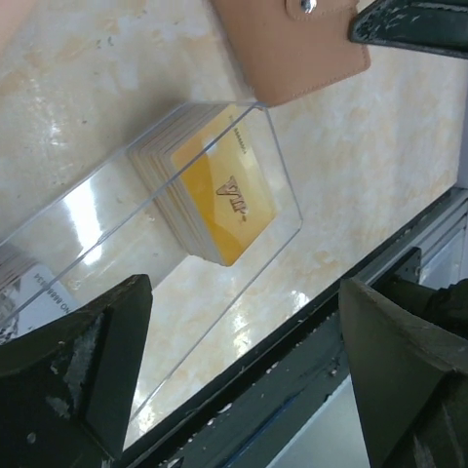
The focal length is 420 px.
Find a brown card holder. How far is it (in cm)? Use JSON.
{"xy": [296, 54], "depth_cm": 26.5}
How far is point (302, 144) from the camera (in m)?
0.37
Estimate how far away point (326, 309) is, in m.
0.47
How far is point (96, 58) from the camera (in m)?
0.22
